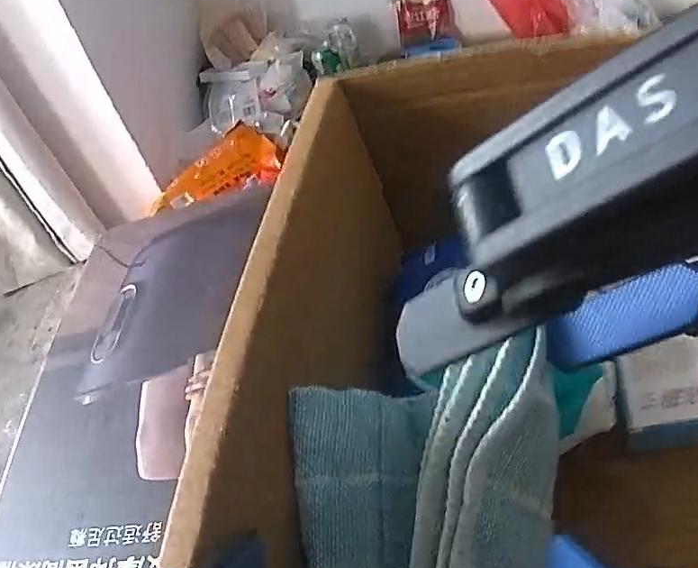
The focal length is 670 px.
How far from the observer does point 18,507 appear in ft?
1.32

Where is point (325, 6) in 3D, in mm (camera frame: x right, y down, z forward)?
(-74, -753, 1721)

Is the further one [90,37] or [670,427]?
[90,37]

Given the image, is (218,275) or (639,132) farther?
(218,275)

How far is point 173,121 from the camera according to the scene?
1.62 m

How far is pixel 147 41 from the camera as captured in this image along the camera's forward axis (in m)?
1.59

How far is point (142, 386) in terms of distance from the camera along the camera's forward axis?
44.3cm

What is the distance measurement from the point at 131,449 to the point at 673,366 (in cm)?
32.0

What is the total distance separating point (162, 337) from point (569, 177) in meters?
0.42

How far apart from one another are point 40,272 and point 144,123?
16.75 inches

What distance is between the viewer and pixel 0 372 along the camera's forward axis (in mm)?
1280

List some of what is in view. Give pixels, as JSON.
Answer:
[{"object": "brown cardboard box", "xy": [267, 312]}]

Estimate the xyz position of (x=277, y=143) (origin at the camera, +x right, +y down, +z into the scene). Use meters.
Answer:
(-0.162, -0.318, 1.499)

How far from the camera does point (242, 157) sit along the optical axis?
143.1 centimetres

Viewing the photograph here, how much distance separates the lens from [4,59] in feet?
4.44

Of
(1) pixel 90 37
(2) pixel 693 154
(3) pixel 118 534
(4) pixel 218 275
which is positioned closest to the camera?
(2) pixel 693 154

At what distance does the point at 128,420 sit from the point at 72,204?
46.89 inches

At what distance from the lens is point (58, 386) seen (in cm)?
47.7
